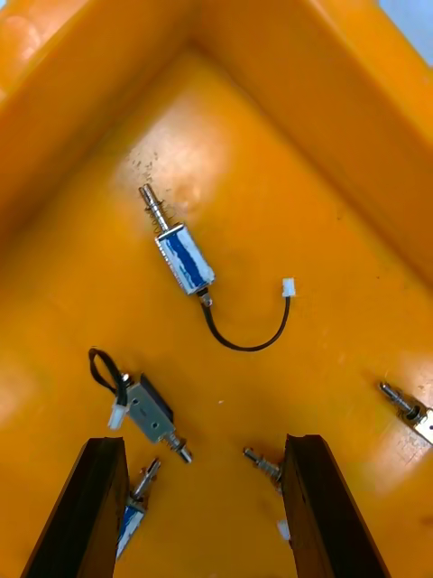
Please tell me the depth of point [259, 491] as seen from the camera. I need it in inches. Approximately 8 in.
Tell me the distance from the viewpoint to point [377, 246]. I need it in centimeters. Depth: 18 cm.
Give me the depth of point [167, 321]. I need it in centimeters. Depth: 18 cm.
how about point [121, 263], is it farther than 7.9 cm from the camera yes
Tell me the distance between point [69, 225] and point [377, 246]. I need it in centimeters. Close to 15 cm.
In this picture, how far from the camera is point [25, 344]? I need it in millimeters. Depth: 173 mm.
